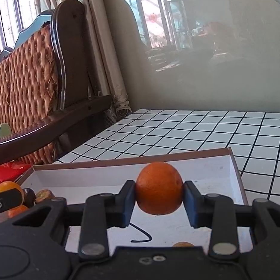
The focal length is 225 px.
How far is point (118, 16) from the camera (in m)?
0.616
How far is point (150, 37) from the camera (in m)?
0.593
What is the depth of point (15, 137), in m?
0.435
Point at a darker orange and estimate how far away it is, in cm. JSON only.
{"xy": [159, 188], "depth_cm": 12.2}
